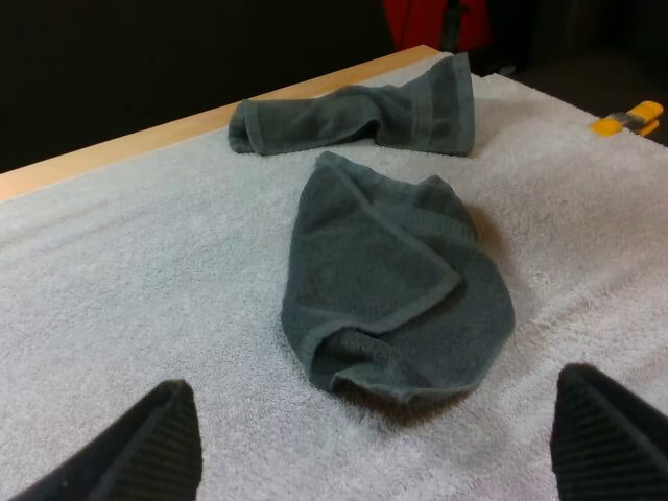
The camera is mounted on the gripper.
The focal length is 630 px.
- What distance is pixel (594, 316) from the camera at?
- Approximately 50.1 centimetres.
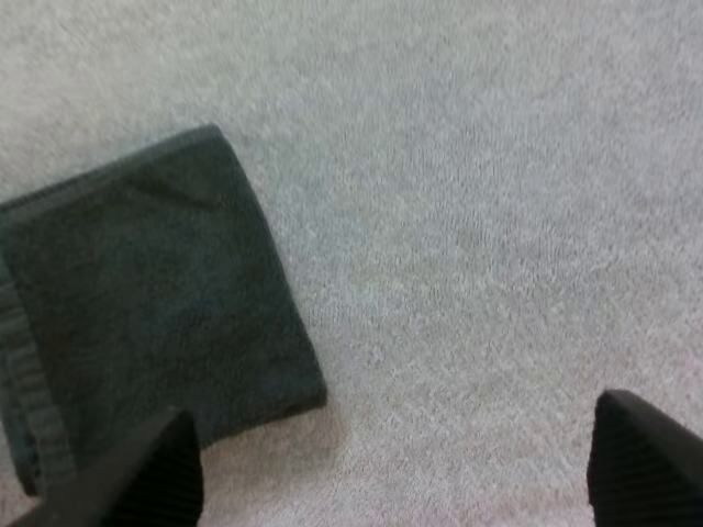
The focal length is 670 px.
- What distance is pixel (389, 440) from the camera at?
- Approximately 34.0 centimetres.
